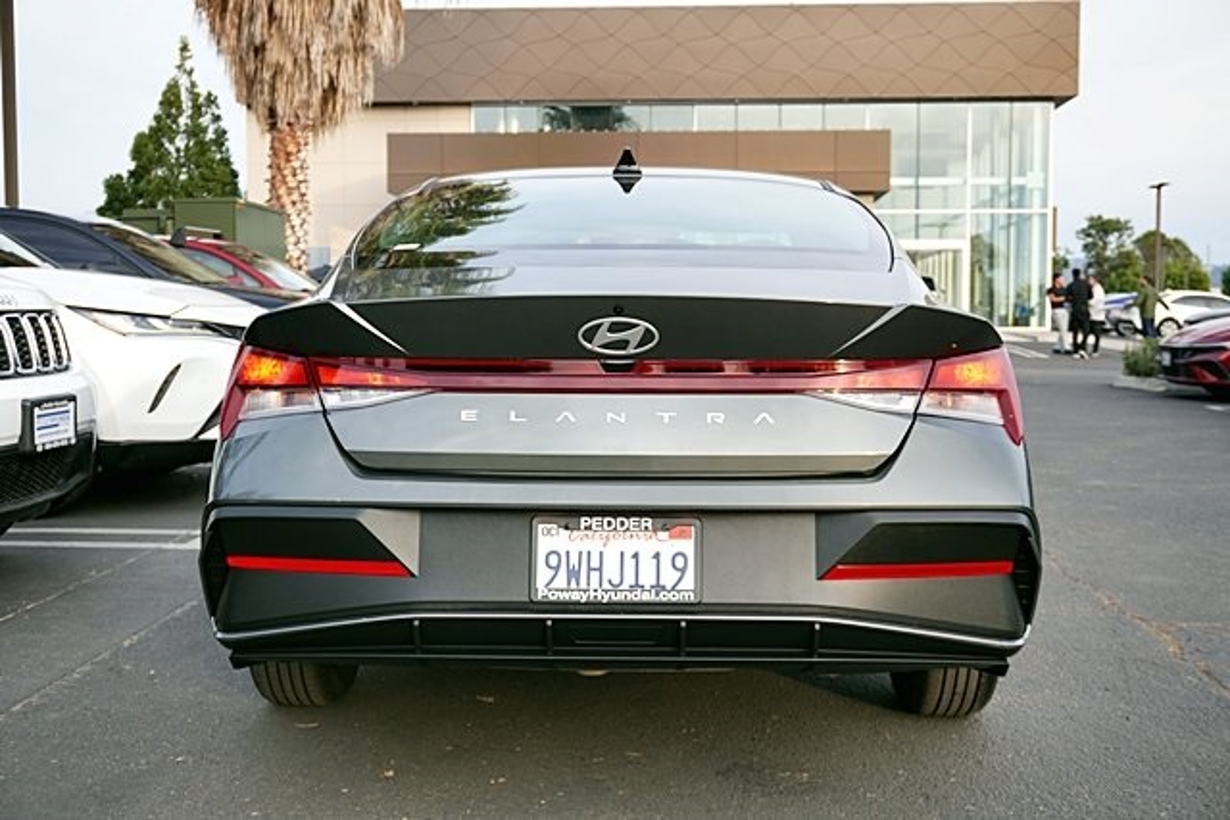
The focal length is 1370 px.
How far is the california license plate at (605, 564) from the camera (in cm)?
250.0
